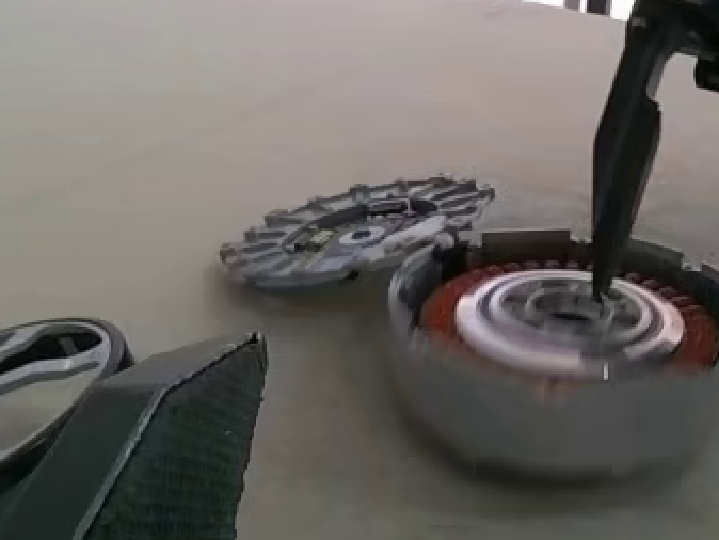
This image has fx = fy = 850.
From where the picture was taken, the point at (x=97, y=393) is about 8.0 cm away.
The distance between the lens and the point at (x=457, y=498) is 19.4 cm.
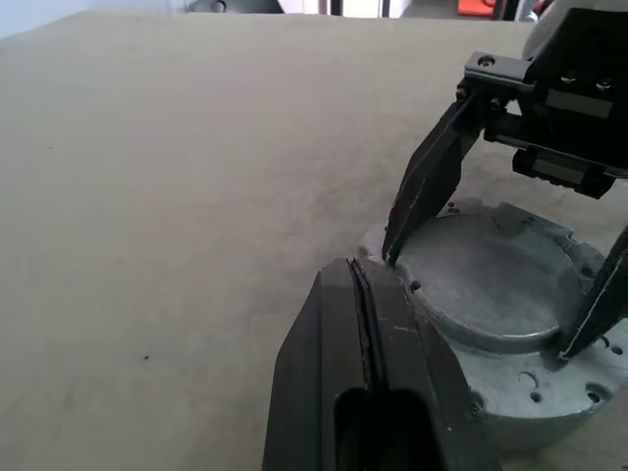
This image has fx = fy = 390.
From where the picture was taken, the point at (x=588, y=386) is about 11.6 cm away.
The distance between the lens and the point at (x=549, y=337) is 12.1 cm.
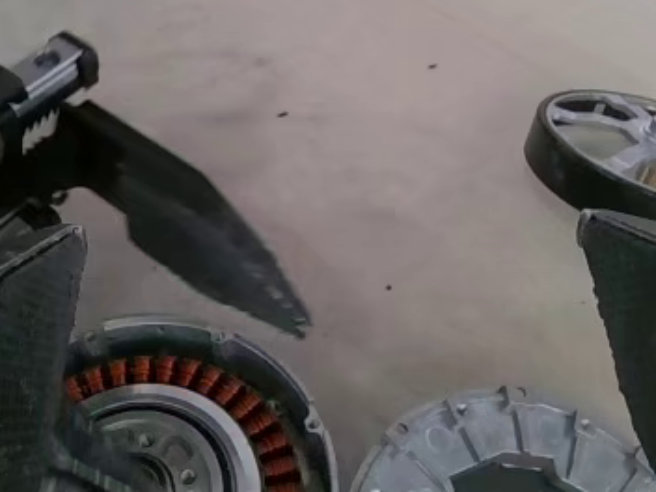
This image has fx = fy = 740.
From where the picture was taken, the point at (x=224, y=151) is about 25.8 cm away.
The distance between the lens and the point at (x=601, y=267) is 9.9 cm.
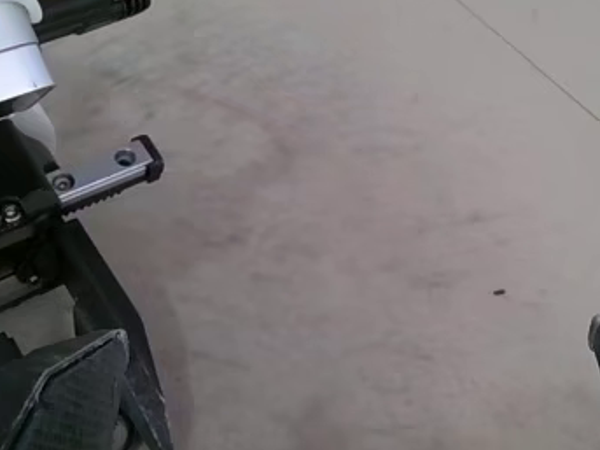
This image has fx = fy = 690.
From where the picture was taken, the point at (x=60, y=289) is about 23.6 cm away.
The distance between the lens and the point at (x=527, y=67) is 34.8 cm.
